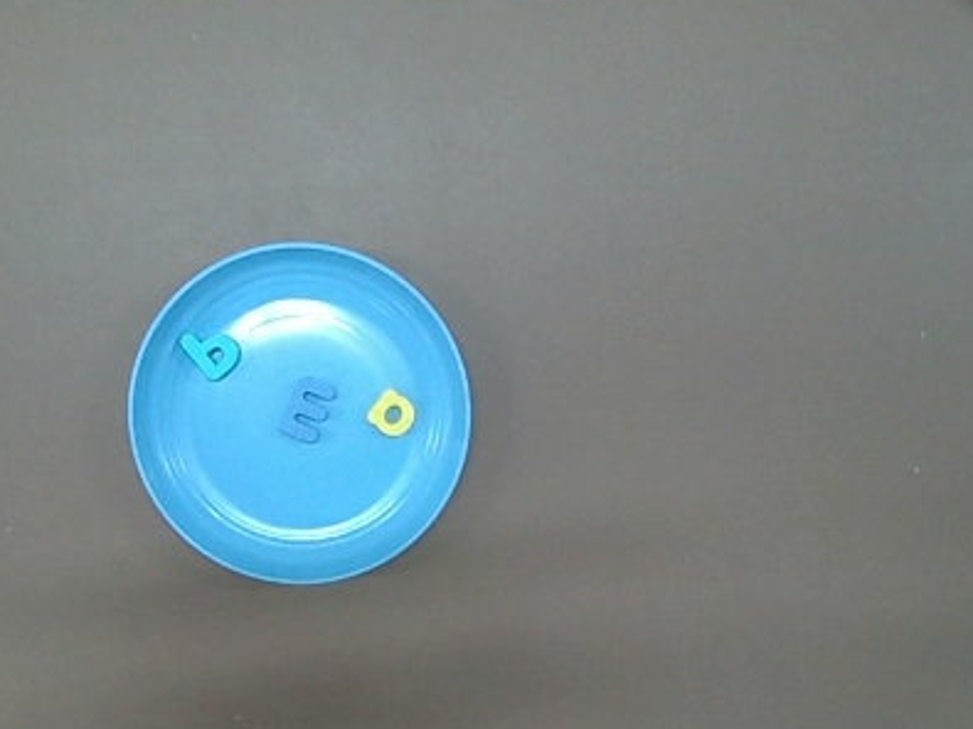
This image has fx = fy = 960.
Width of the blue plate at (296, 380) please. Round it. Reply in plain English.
The breadth of the blue plate at (296, 380) is about 0.20 m.
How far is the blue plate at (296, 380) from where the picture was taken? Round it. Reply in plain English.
Looking through the camera, the blue plate at (296, 380) is about 0.57 m away.
